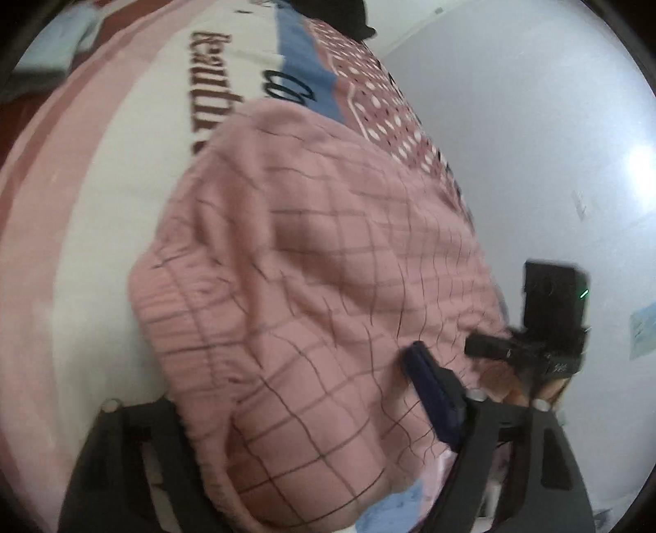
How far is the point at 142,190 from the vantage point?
0.10 meters

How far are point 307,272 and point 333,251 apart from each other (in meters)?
0.01

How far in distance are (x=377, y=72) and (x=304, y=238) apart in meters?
0.66

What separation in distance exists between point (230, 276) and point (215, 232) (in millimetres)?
18

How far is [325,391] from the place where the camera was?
0.08 m

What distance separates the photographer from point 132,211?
0.304 ft

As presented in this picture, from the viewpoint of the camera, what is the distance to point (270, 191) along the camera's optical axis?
89mm

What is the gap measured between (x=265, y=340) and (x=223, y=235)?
0.136ft

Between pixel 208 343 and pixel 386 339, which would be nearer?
pixel 208 343

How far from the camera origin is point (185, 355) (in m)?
0.07

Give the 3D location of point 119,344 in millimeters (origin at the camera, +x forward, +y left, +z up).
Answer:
(74, 84, -28)

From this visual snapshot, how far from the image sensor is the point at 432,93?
118.2cm

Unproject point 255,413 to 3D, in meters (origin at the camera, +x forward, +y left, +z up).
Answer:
(0.070, 0.023, -0.045)

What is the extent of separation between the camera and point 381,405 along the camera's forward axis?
102 mm

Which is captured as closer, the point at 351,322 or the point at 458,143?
the point at 351,322

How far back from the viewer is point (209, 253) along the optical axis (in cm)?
8.6

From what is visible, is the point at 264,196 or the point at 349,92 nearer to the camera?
the point at 264,196

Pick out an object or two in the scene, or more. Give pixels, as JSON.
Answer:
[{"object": "white wall", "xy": [532, 123]}]
